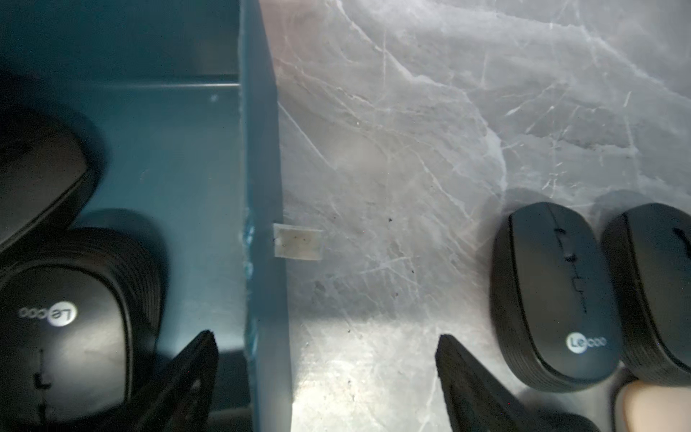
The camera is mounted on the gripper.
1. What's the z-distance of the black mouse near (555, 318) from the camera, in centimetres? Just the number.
12.4
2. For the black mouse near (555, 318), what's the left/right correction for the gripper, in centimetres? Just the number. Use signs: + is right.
+11.1
